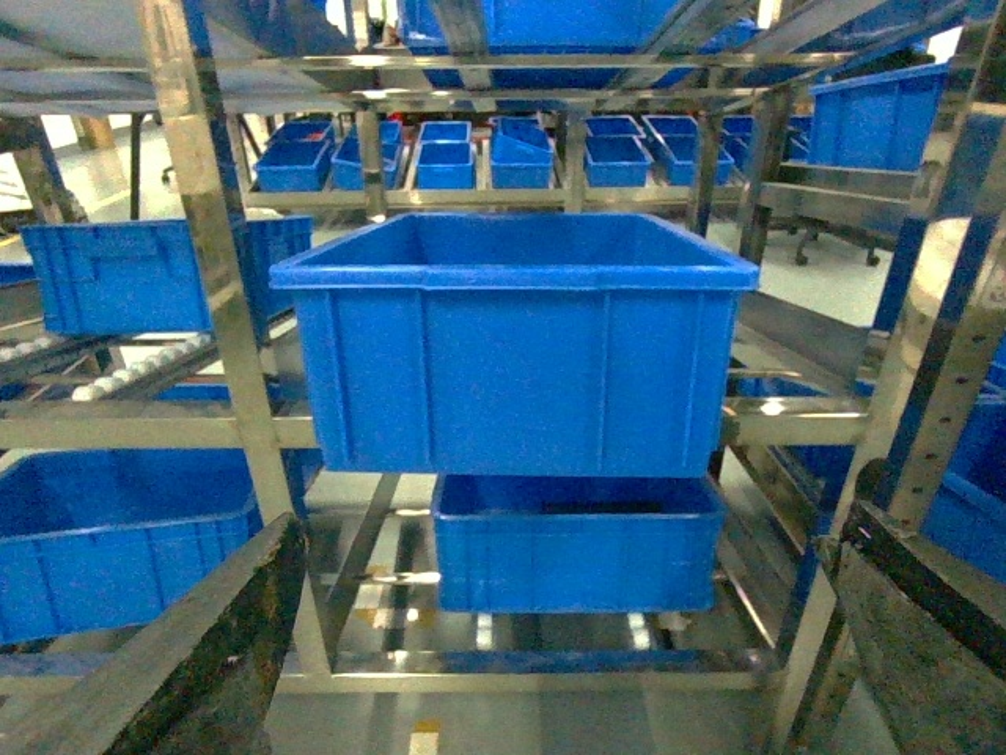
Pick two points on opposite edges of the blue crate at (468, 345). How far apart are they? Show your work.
Real span: about 31.8 cm
Endpoints: (304, 345), (730, 345)
Apparent span = 730 - 304 = 426 px
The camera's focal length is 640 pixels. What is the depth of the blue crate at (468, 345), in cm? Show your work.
Depth = focal length * real span / apparent span = 640 * 31.8 / 426 = 47.8 cm
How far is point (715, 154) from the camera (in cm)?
120.1
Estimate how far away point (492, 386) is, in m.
0.481
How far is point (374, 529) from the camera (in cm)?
119.4
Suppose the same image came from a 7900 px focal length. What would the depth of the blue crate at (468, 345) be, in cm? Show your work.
Depth = focal length * real span / apparent span = 7900 * 31.8 / 426 = 589.7 cm
